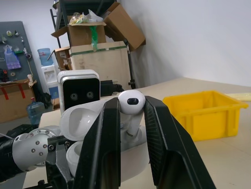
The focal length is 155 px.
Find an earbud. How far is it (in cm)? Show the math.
Location: (131, 103)
Edge pixels: (130, 90), (137, 131)
Span in the image = √((137 − 130)² + (131 − 90)²) = 42 px
Physical span ≈ 2.7 cm
Depth = focal length × physical span ÷ span in the image = 155 × 2.7 ÷ 42 = 10.0 cm
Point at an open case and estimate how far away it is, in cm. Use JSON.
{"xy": [80, 122], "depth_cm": 11.4}
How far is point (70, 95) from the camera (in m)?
0.171
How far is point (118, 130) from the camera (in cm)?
6.4
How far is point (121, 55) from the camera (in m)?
1.140
